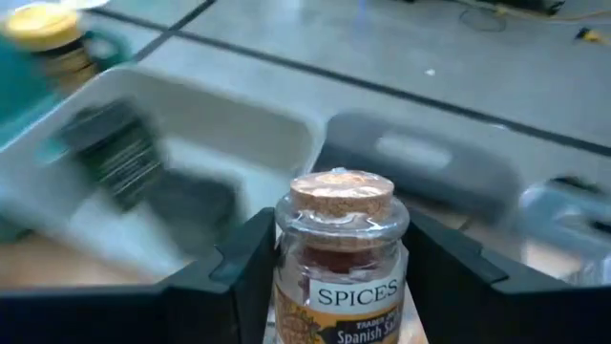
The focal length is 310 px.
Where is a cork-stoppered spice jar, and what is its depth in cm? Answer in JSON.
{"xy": [333, 258], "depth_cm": 8.2}
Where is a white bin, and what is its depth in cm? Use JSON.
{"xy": [220, 143], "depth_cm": 30.7}
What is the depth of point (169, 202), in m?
0.185
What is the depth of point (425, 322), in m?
0.084
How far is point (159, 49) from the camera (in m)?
1.808
